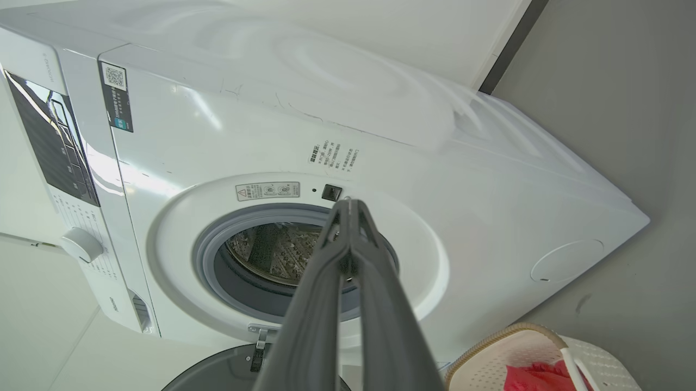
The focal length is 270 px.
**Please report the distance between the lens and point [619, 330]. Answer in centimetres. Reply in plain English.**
Point [619, 330] lies at roughly 39 centimetres from the camera.

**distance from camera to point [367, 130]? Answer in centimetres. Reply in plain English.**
Point [367, 130] sits 28 centimetres from the camera.

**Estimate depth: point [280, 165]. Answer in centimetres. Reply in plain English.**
Point [280, 165] lies at roughly 30 centimetres from the camera.

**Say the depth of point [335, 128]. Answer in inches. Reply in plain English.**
In camera coordinates, point [335, 128] has a depth of 11 inches.

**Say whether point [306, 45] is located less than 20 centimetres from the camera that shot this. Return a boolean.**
false

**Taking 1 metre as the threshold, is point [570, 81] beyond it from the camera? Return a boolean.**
false

